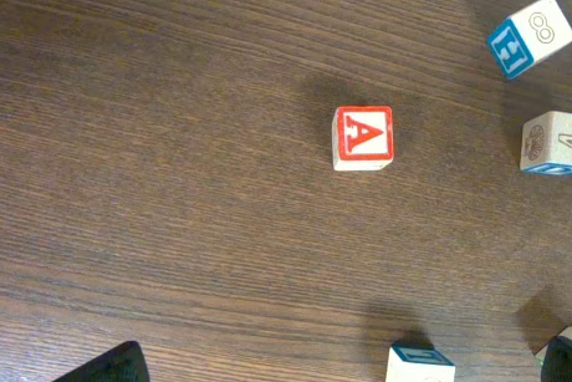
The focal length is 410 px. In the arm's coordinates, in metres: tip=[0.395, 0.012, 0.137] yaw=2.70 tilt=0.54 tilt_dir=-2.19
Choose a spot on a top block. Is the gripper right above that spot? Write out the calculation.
Top block: pixel (534, 32)
Going straight down, the gripper lands at: (319, 293)
Error right in the image ≈ 0.120 m
Error up in the image ≈ 0.152 m
Image right, in the arm's axes = (cos(yaw), sin(yaw)) = (cos(2.70), sin(2.70)) = (-0.904, 0.427)
Image up, in the arm's axes = (-sin(yaw), cos(yaw)) = (-0.427, -0.904)
Move = error right * image right + error up * image up = 0.120 * (-0.904, 0.427) + 0.152 * (-0.427, -0.904) = (-0.173, -0.086) m
Goal = tip + move = (0.395, 0.012) + (-0.173, -0.086) = (0.222, -0.074) m
Distance to move = sqrt((-0.173)^2 + (-0.086)^2) = 0.193 m
Lined up (within 0.02 m)? 0.193 >= 0.02, so no
